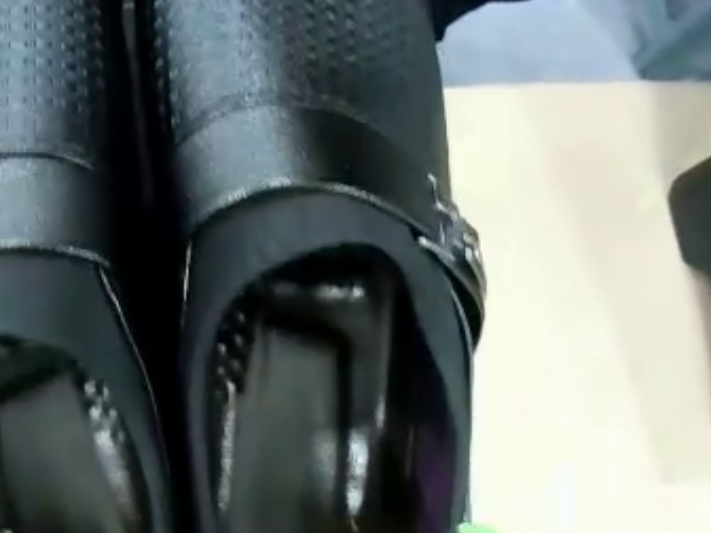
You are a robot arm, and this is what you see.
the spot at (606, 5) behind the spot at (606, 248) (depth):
1.092m
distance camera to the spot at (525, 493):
0.341m
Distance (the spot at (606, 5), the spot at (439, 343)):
1.513m
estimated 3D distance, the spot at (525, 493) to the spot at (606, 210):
0.147m
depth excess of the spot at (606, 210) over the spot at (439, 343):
0.226m
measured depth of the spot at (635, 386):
0.366m
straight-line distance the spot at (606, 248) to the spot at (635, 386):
0.070m
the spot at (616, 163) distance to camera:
0.388m
